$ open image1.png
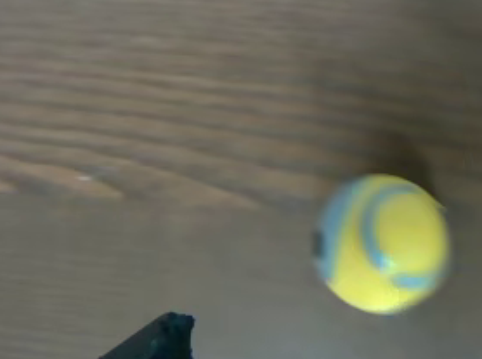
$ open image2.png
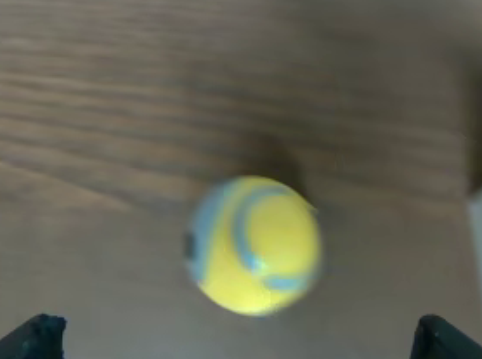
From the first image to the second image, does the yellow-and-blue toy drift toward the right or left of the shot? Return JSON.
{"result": "left"}
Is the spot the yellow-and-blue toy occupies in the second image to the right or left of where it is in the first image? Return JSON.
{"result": "left"}
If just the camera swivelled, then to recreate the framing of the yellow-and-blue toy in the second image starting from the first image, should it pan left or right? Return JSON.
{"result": "right"}
